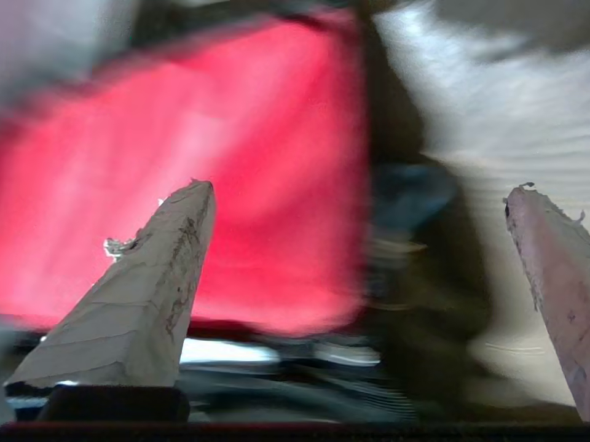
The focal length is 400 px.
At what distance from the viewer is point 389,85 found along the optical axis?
0.253 metres

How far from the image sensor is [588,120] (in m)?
0.213

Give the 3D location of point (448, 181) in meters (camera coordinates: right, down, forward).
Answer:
(0.111, -0.028, 0.277)

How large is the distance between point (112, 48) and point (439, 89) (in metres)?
0.198

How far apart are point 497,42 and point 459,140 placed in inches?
2.57

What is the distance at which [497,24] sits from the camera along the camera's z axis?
0.204 meters

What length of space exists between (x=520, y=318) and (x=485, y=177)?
13.9 cm

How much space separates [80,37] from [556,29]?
0.254m

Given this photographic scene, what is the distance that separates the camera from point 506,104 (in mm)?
229

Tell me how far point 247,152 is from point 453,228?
0.537 ft

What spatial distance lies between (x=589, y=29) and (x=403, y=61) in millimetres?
97

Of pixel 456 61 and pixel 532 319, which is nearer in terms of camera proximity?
pixel 456 61

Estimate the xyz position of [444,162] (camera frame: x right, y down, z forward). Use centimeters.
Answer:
(10.5, -4.1, 27.1)

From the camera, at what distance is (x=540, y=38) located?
0.200 metres

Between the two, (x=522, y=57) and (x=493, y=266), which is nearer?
(x=522, y=57)

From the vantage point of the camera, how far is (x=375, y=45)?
240 mm

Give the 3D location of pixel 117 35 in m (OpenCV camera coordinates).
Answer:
(-0.101, -0.107, 0.238)

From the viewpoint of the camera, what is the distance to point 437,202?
276 mm

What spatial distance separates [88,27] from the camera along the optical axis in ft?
0.730

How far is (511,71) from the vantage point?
0.711 ft
